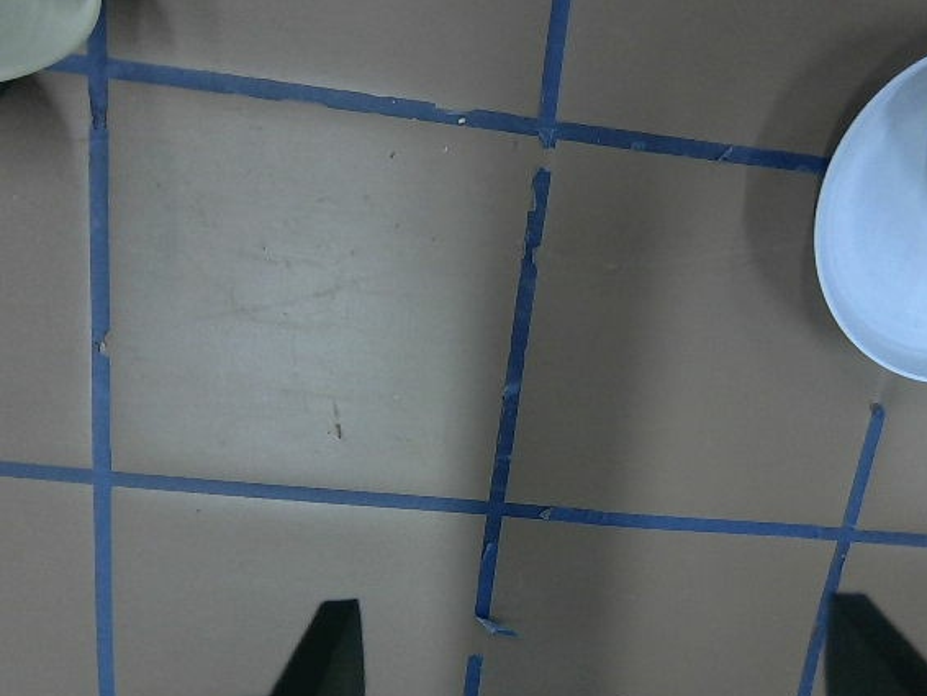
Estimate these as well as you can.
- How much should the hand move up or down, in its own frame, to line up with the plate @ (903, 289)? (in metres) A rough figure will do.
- The gripper should go 0.06 m up.
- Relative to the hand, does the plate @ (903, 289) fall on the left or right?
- That's right.
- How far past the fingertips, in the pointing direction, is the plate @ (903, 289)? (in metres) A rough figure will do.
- That'd be 0.31 m.
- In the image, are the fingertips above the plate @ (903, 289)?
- No.
